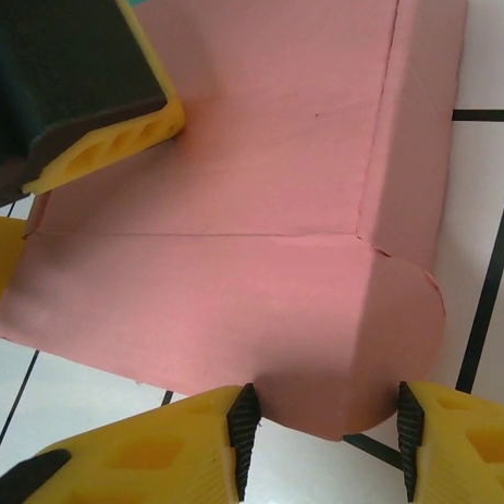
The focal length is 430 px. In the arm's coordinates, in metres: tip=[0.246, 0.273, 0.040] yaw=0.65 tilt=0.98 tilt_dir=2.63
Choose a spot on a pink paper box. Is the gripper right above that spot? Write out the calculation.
Pink paper box: pixel (256, 250)
Spot straight below the gripper: (324, 406)
Error right in the picture ≈ -0.011 m
Error up in the picture ≈ 0.035 m
Picture right, in the arm's axes = (cos(yaw), sin(yaw)) = (cos(0.65), sin(0.65)) = (0.796, 0.605)
Picture up, in the arm's axes = (-sin(yaw), cos(yaw)) = (-0.605, 0.796)
Move = error right × picture right + error up × picture up = -0.011 × (0.796, 0.605) + 0.035 × (-0.605, 0.796) = (-0.030, 0.021) m
Target = tip + move = (0.246, 0.273) + (-0.030, 0.021) = (0.216, 0.294) m
Length of the move = √((-0.030)² + 0.021²) = 0.037 m
Lined up (within 0.02 m)? 0.037 ≥ 0.02, so no
